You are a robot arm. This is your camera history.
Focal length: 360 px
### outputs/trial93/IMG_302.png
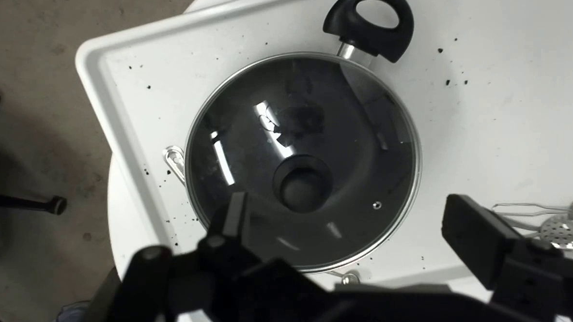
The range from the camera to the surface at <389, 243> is 547 mm.
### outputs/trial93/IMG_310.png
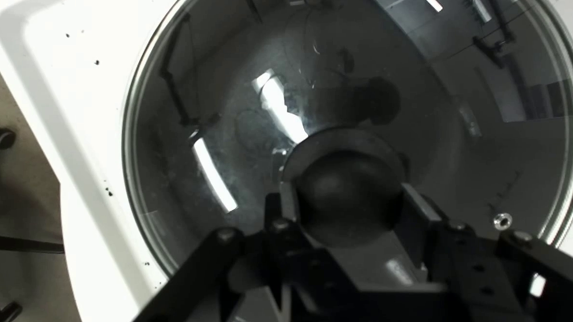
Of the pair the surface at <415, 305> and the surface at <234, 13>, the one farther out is the surface at <234, 13>.
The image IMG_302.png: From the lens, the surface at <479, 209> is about 144 mm away.
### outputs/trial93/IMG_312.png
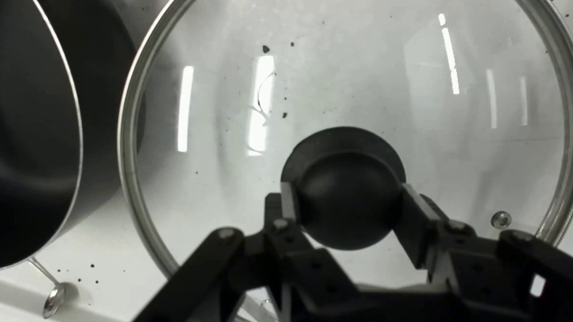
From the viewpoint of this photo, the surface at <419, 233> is 140 mm away.
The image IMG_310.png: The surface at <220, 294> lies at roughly 96 mm from the camera.
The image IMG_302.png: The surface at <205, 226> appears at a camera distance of 421 mm.
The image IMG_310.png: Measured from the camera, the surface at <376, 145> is 174 mm away.
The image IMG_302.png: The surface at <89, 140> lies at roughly 1309 mm from the camera.
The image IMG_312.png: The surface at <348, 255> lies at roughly 331 mm from the camera.
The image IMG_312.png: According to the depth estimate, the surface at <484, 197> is 295 mm from the camera.
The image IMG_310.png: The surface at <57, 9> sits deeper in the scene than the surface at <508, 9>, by 109 mm.
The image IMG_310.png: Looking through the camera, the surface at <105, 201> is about 354 mm away.
